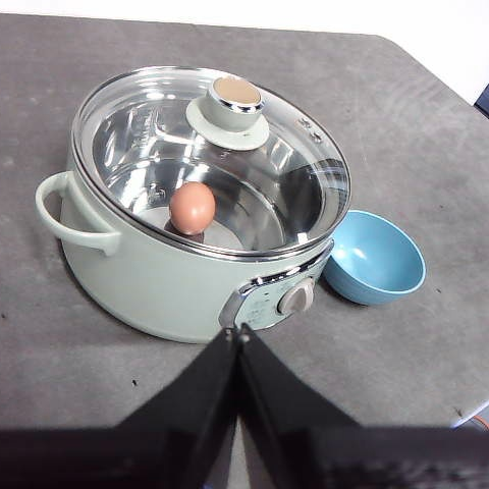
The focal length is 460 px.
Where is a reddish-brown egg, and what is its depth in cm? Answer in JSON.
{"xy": [194, 208], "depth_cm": 41.6}
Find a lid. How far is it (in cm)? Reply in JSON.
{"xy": [290, 168], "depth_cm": 47.4}
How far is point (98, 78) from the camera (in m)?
0.652
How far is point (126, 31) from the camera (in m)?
0.771
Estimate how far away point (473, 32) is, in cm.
131.6
